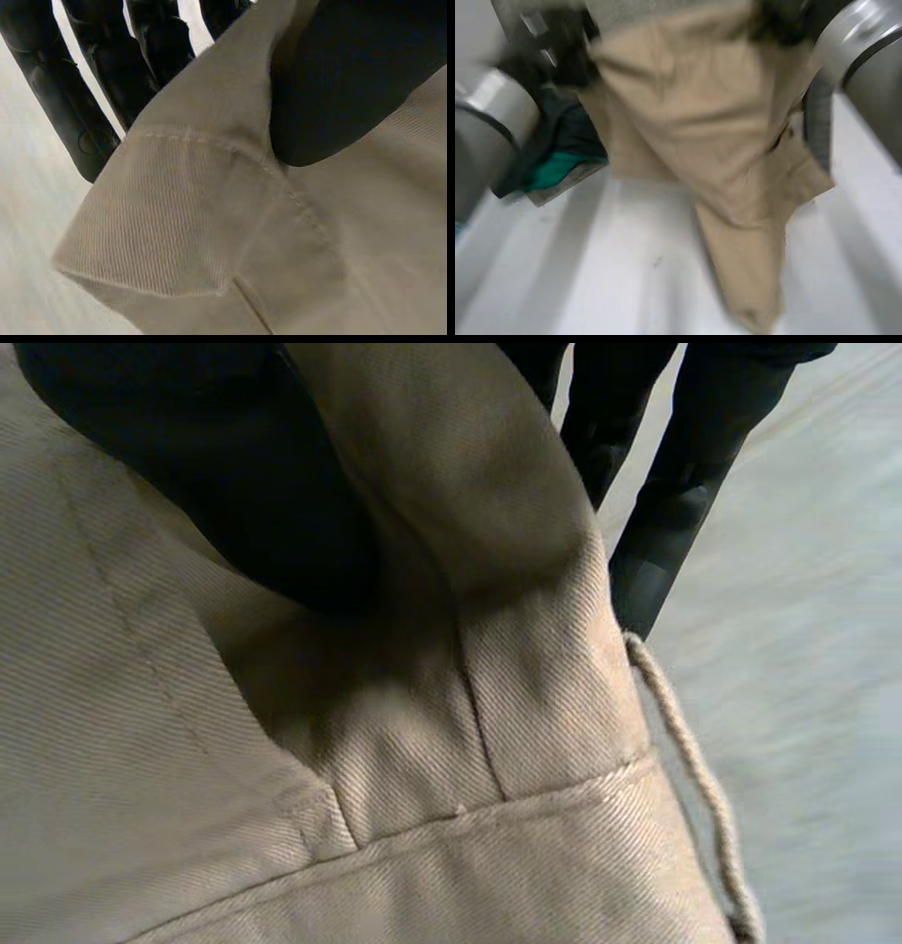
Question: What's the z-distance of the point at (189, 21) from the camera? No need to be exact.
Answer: That's 73 cm.

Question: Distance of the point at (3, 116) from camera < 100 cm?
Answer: yes

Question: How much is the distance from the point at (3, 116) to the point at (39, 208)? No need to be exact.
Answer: They're about 15 cm apart.

